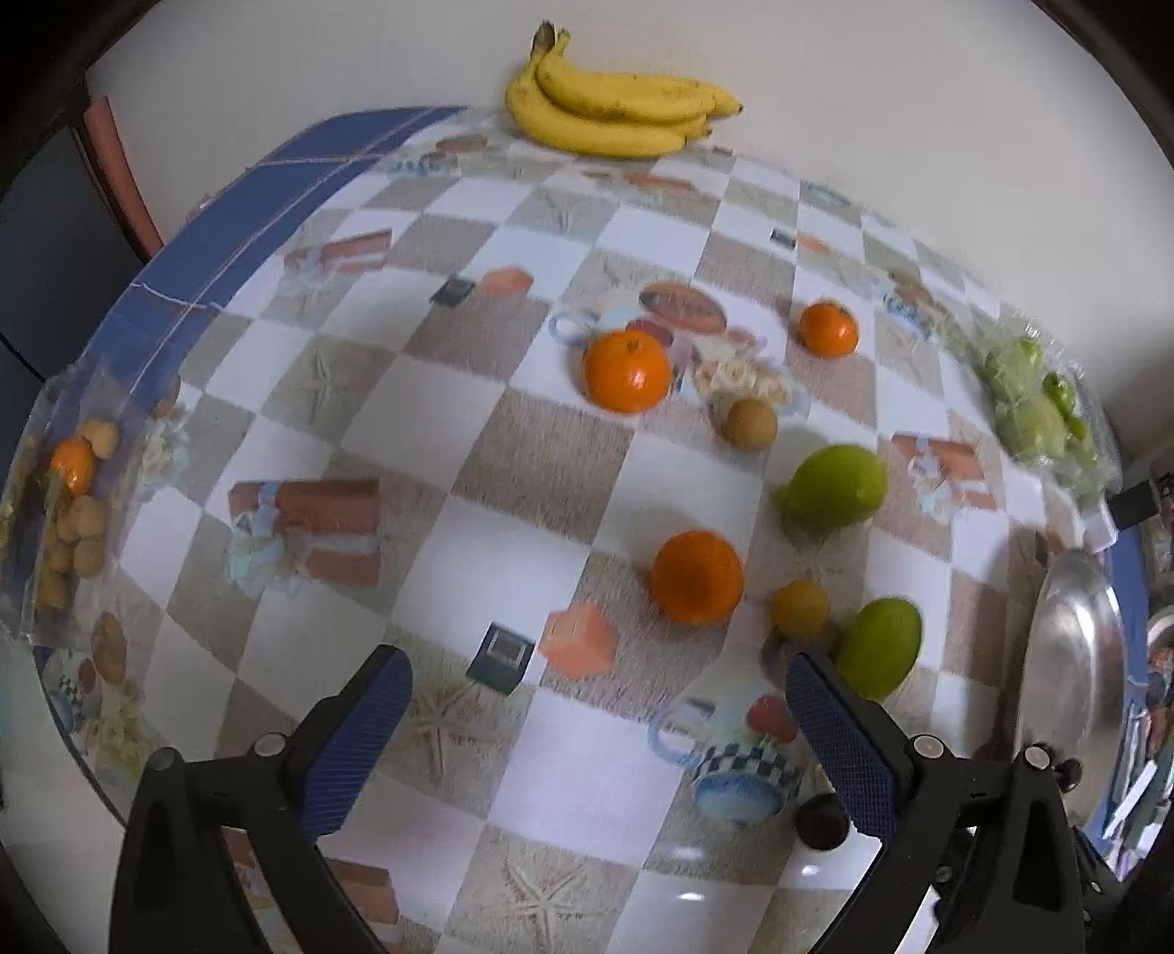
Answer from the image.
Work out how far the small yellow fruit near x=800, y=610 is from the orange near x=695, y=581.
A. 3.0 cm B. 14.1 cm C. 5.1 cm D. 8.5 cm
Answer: C. 5.1 cm
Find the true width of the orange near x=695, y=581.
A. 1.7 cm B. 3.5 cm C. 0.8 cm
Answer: B. 3.5 cm
